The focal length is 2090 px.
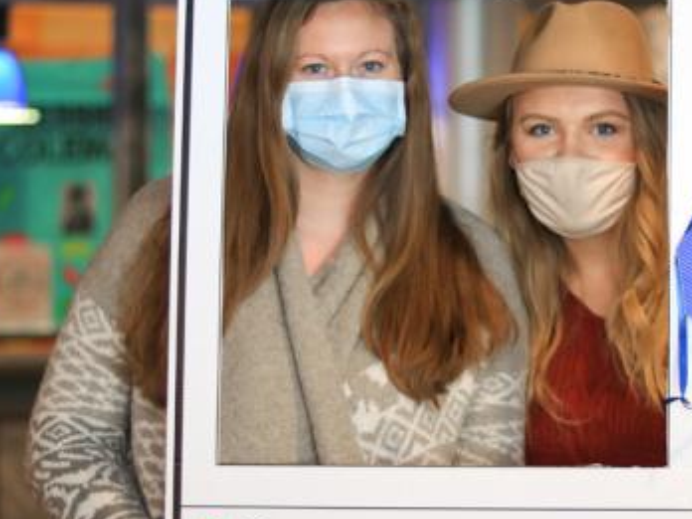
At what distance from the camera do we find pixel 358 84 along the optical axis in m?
2.17

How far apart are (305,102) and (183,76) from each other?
0.42 feet

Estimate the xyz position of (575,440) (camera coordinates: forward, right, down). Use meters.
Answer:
(2.15, 0.24, 0.19)

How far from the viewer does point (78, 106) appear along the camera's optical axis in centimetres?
1099

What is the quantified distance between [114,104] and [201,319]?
29.0 ft

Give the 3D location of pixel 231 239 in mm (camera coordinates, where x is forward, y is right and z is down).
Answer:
(2130, -116, -20)

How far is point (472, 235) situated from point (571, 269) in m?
0.11

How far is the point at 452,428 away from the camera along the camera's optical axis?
7.07ft

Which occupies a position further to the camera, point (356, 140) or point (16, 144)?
point (16, 144)

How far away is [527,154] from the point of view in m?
2.19

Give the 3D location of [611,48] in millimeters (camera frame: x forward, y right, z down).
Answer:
(2088, 266, -211)

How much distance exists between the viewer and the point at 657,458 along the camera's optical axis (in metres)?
2.04

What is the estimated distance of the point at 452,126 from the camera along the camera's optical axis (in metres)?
2.15

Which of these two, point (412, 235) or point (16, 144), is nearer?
point (412, 235)

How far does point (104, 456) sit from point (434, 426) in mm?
476

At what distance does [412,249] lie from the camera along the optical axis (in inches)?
86.1

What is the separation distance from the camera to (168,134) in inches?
440

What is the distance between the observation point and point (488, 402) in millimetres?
2179

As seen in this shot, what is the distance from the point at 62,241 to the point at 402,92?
353 inches

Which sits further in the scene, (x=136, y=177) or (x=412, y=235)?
(x=136, y=177)

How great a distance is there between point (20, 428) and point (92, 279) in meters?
6.96
